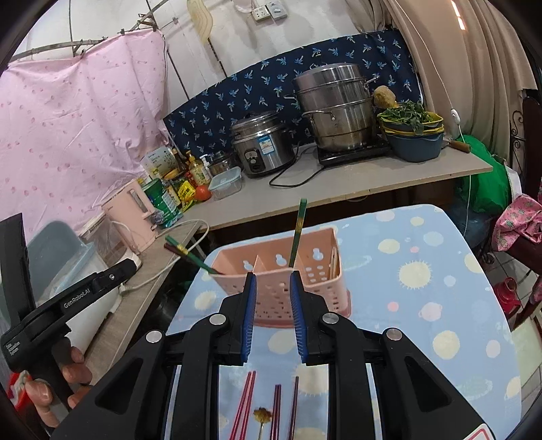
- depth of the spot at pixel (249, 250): 33 cm.
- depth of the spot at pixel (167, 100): 107 cm.
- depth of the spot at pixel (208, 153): 122 cm.
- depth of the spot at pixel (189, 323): 42 cm.
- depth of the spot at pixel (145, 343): 6 cm.
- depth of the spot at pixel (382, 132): 66 cm.
